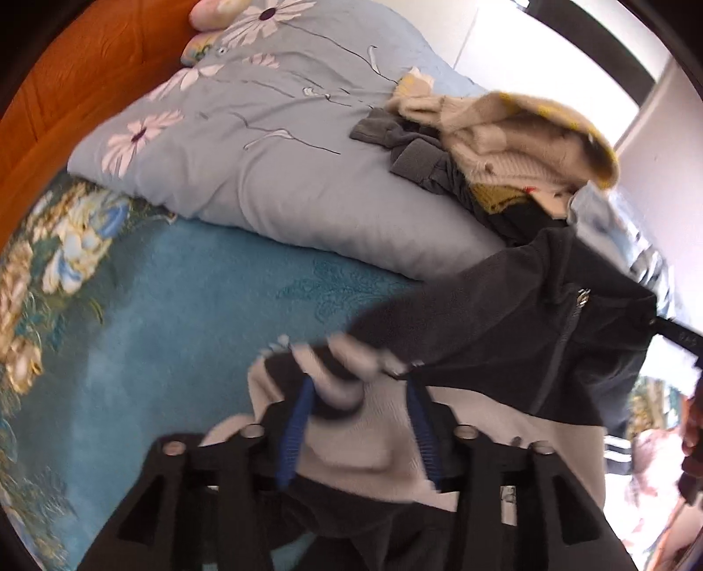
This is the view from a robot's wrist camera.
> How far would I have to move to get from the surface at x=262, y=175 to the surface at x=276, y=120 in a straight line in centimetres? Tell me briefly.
Just about 13.3cm.
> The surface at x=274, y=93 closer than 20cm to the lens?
No
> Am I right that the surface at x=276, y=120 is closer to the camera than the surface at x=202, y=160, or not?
No
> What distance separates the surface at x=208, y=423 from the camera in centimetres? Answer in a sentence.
I'd say 18.6cm.
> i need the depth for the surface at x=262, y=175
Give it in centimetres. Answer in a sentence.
It's roughly 23.7cm from the lens.
